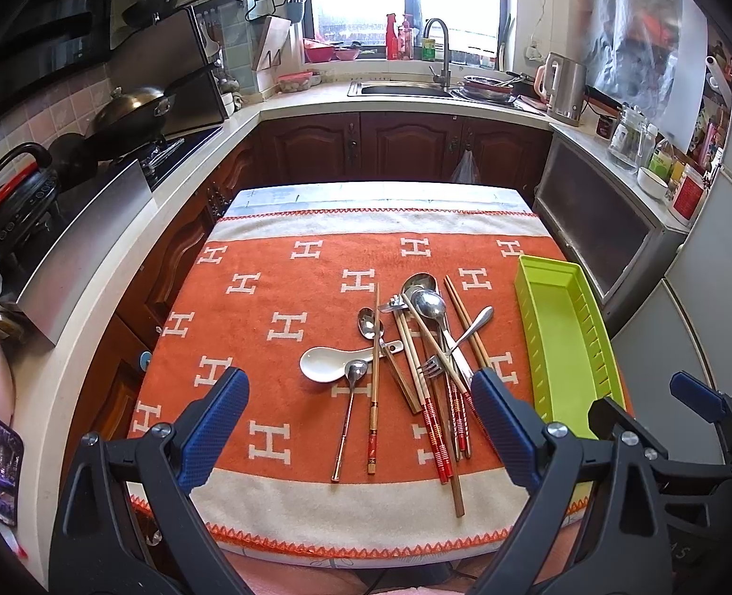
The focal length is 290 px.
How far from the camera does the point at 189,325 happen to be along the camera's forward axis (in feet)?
1.201

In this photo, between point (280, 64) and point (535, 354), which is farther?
point (280, 64)

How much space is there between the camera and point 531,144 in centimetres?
88.6

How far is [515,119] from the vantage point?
2.685 ft

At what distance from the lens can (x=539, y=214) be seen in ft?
3.367

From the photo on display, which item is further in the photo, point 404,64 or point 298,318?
point 404,64

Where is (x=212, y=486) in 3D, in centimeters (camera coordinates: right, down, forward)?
(-16.2, 20.4, 23.1)

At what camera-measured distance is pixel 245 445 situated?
0.874 feet

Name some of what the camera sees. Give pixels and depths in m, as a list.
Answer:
- kettle (565, 89): 0.741 m
- fork (433, 366): 0.321 m
- white ceramic spoon (324, 363): 0.318 m
- orange towel (255, 328): 0.367 m
- empty green tray (565, 342): 0.337 m
- sink (400, 89): 0.994 m

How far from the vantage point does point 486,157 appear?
37.52 inches

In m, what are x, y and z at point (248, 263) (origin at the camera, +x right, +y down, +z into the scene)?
(-0.193, -0.056, 0.449)

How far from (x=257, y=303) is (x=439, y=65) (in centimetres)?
144.1

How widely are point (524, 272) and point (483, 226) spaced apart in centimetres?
17.3

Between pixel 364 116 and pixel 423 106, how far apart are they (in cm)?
20.7

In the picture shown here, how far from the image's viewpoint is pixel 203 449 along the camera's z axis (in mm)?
73

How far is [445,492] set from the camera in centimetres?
23.5

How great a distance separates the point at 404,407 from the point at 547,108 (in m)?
1.324

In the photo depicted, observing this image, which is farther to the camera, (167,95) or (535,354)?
(167,95)
